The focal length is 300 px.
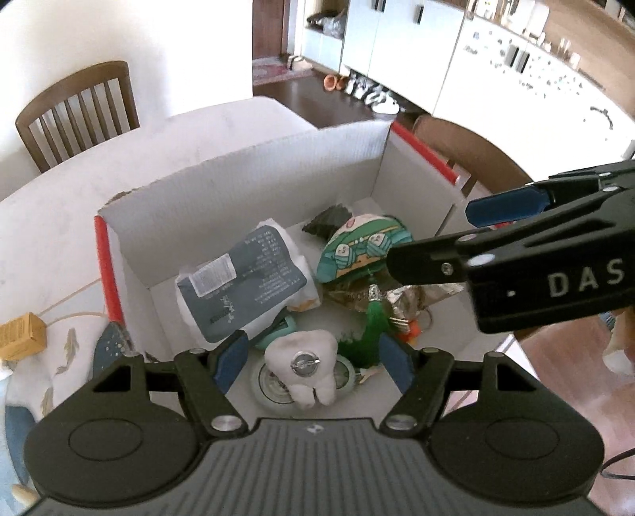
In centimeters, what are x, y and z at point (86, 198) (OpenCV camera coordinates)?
(-32.3, -9.3, 32.0)

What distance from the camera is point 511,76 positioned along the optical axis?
3.677 feet

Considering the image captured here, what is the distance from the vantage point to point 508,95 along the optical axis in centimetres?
120.2

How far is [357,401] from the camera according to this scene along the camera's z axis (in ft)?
0.734

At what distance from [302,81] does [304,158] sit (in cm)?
249.1

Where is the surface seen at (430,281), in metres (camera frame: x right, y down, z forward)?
(0.045, 0.007, 0.111)

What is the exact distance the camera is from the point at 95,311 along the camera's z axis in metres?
0.240

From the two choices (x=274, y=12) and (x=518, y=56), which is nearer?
(x=518, y=56)

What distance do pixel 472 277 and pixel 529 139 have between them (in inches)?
70.93

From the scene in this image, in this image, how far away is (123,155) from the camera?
372mm

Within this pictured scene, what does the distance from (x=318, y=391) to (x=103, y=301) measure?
232mm

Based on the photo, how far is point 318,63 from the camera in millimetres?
2339

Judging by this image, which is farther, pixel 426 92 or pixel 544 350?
pixel 426 92

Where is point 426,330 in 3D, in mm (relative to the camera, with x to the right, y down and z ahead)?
(106, 63, 264)

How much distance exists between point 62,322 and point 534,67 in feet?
6.387

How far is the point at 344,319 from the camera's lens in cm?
26.4

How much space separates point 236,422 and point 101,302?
27.6 cm

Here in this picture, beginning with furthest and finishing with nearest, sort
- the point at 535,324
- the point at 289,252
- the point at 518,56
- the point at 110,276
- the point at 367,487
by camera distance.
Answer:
the point at 518,56 → the point at 289,252 → the point at 110,276 → the point at 535,324 → the point at 367,487

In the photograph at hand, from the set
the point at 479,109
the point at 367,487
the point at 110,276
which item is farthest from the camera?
the point at 479,109

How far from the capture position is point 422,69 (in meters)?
1.582

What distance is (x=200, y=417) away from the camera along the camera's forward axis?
6.1cm

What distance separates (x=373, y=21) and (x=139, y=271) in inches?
92.37

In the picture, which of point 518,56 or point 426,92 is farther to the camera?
point 426,92
